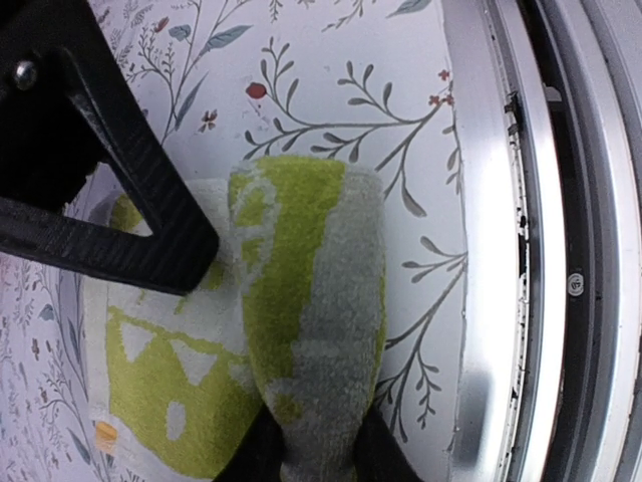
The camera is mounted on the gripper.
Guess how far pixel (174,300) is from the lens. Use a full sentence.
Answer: Pixel (174,300) has a depth from the camera of 11.2 cm.
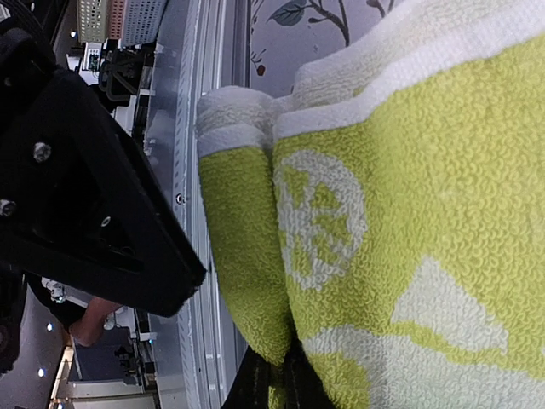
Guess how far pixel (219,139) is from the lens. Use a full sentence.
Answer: Pixel (219,139) has a depth from the camera of 8.1 cm.
